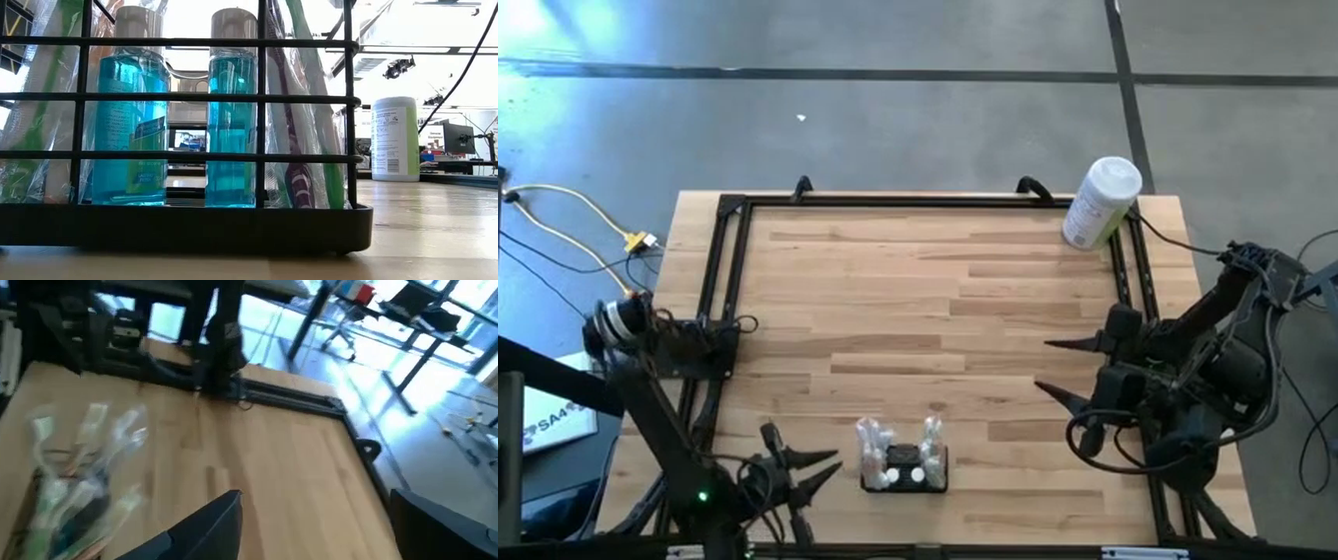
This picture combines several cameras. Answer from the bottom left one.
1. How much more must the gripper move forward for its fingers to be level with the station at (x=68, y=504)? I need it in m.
0.158 meters
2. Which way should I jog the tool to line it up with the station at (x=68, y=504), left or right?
left
